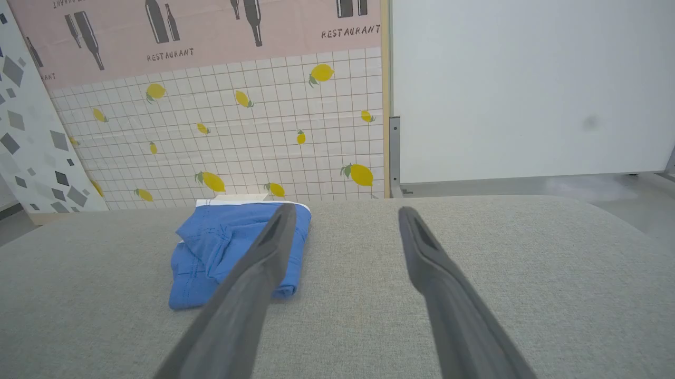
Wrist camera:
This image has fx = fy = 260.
quick q: the point at (489, 80) farther from cam than the point at (53, 314)? Answer: yes
Is the point at (356, 277) farther from the camera than the point at (523, 225), or is it the other way around? Reply in plain English. Answer: The point at (523, 225), by depth.
Is the point at (344, 248) located more distant from the camera compared to the point at (189, 346)? Answer: yes
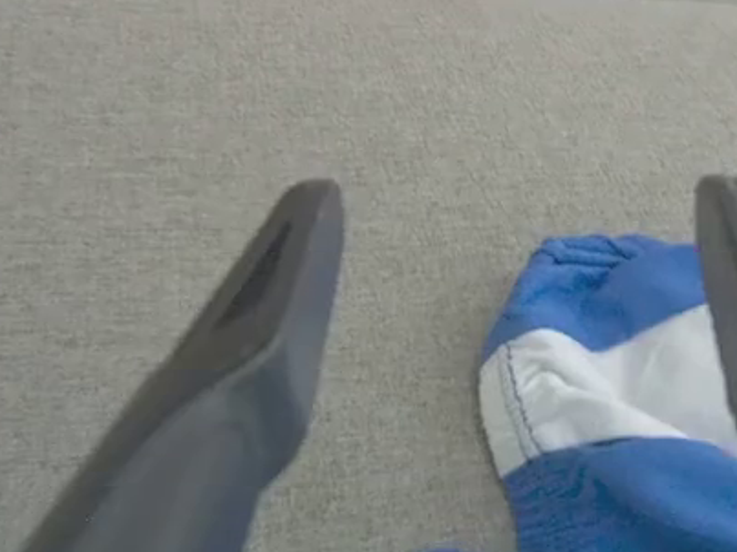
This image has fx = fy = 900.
quick q: the point at (39, 311) farther from cam than the point at (189, 457)? Answer: yes
Is the point at (414, 329) farther from the camera than the point at (573, 388), or is it the other way around? Reply in plain English. Answer: The point at (414, 329), by depth.
Is the point at (383, 432) located more distant from the camera compared to the point at (465, 234)? Answer: no
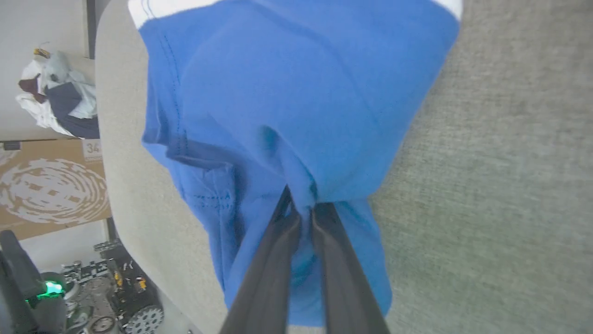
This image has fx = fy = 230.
quick q: the point at (169, 285) farther from cam than the point at (466, 135)? Answer: yes
Is the point at (41, 198) farther from the camera than the point at (463, 236), or is it the other way around? Reply in plain English. Answer: The point at (41, 198), by depth.
Is the point at (113, 254) located more distant from the camera compared to the point at (540, 129)? Answer: yes
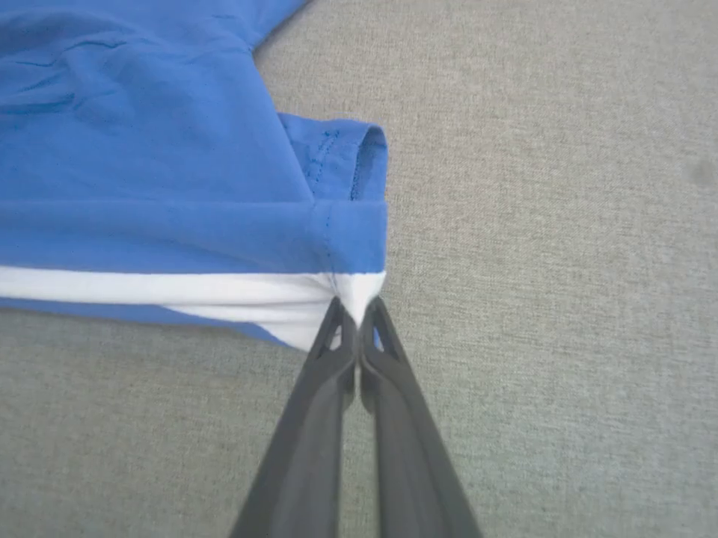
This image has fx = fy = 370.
quick q: the point at (3, 371) farther from cam than the point at (624, 161)? Answer: no
Is the point at (245, 20) farther from the camera than the point at (460, 392), or is it the other way around? Reply in plain English. Answer: The point at (245, 20), by depth.
